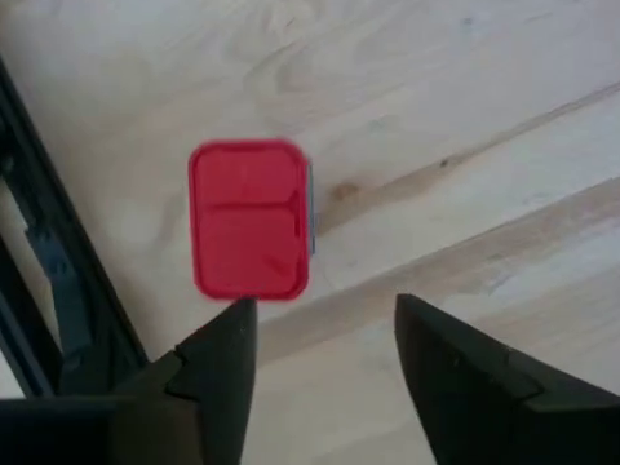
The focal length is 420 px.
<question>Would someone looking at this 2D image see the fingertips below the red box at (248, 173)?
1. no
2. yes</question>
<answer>2</answer>
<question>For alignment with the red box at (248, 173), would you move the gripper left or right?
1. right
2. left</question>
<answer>2</answer>
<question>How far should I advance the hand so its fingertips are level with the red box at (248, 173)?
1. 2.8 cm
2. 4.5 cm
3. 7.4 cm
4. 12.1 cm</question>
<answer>3</answer>
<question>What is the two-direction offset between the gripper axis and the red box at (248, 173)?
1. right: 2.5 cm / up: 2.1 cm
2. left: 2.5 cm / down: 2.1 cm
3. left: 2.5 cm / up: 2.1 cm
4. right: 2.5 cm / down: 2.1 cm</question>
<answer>3</answer>
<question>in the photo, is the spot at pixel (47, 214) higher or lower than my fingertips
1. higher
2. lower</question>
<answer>1</answer>
